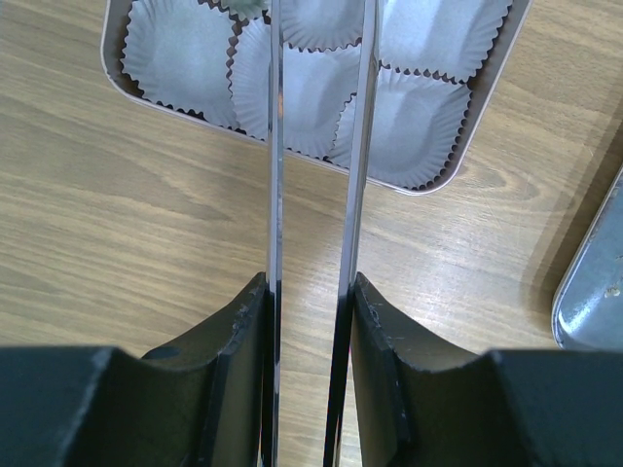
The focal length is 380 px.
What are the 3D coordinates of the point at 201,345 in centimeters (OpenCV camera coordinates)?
(-2.4, 2.3, 8.0)

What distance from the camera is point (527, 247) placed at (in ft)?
0.851

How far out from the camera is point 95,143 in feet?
0.810

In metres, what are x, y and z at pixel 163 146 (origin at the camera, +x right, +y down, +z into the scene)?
(-0.099, -0.059, 0.246)

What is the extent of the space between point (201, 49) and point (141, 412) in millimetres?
202

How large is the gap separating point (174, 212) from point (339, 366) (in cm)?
17.8

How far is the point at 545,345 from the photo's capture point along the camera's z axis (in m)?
0.280

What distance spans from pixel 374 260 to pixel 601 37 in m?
0.190

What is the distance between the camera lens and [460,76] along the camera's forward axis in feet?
0.678

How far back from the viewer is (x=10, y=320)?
0.933ft

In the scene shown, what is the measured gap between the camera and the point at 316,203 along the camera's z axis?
25.4cm

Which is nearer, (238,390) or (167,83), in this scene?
(238,390)

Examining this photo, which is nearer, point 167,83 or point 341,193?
point 167,83

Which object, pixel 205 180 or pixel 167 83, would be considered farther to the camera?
pixel 205 180

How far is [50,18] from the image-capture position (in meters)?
0.227

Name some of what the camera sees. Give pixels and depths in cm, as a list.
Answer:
- small tin (428, 185): 20.0 cm

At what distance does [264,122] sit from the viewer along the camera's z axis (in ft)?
0.710

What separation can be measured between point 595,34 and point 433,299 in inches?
7.45
